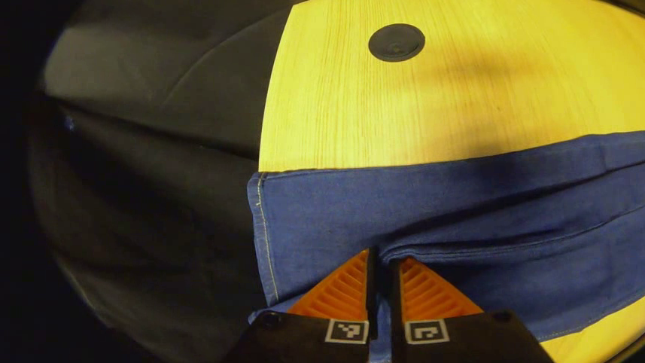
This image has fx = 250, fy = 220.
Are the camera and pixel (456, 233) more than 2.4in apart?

yes

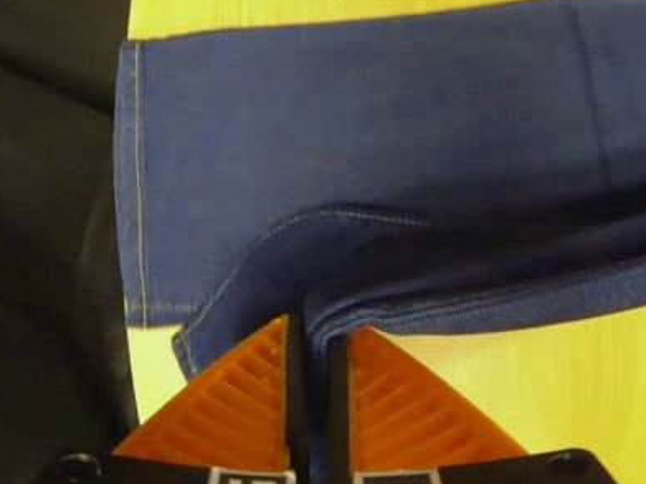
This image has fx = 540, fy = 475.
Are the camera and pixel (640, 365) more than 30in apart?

no

